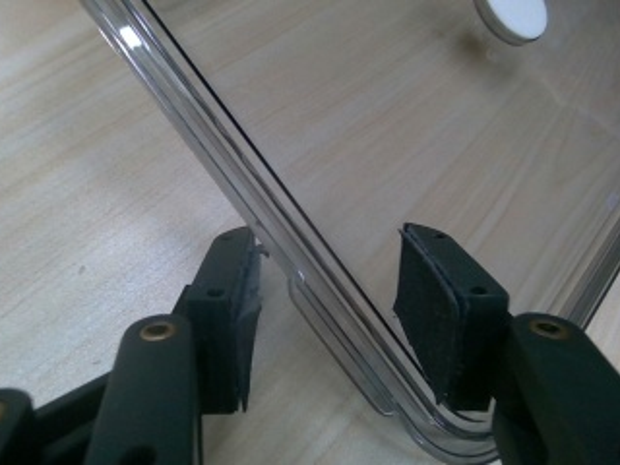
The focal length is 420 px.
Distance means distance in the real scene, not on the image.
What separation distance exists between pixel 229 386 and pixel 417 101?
139mm

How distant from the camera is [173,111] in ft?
0.40

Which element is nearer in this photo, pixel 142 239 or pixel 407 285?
pixel 407 285

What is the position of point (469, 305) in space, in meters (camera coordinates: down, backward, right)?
(0.012, -0.071, 0.026)

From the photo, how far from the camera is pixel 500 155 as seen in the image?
0.564ft

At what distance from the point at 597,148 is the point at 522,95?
41 millimetres

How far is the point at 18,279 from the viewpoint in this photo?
10.1cm

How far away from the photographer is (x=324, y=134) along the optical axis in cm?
14.9

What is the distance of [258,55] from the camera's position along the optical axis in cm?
15.5

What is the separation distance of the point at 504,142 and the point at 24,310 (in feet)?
0.58

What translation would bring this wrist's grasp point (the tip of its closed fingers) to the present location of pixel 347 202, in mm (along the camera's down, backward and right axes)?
(-16, -28, 8)

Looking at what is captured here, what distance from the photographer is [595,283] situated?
160 mm

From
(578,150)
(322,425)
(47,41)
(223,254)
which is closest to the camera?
(223,254)

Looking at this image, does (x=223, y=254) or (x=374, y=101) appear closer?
(x=223, y=254)

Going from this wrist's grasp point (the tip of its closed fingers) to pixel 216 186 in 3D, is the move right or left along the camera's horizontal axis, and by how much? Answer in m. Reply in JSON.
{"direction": "left", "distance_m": 0.031}

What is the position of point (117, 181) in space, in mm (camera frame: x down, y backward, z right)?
(-15, -119, -56)

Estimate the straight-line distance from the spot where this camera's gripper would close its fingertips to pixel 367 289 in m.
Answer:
0.02

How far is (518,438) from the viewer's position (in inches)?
2.57

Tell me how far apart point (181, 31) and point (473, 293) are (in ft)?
0.44

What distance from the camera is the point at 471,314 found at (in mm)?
71

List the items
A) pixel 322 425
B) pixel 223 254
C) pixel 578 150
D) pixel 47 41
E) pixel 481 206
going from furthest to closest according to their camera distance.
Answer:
pixel 578 150
pixel 481 206
pixel 47 41
pixel 322 425
pixel 223 254

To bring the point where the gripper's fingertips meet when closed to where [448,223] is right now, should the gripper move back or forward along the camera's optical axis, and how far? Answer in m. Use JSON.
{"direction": "forward", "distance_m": 0.037}

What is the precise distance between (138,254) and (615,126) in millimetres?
218

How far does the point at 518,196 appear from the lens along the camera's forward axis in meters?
0.17

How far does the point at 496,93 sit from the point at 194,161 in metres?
0.14

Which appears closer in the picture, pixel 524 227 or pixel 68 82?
pixel 68 82

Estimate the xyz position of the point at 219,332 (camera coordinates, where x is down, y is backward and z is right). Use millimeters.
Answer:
(16, -68, -15)
